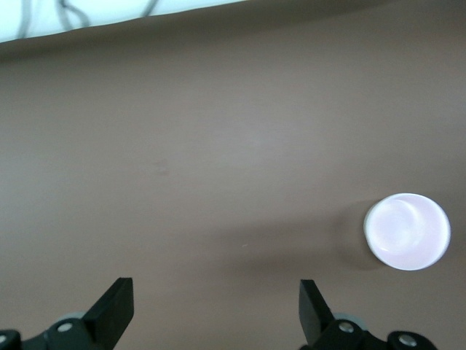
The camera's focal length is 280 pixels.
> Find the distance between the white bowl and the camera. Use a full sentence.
The camera is separated from the white bowl by 468 mm.
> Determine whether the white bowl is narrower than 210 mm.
Yes
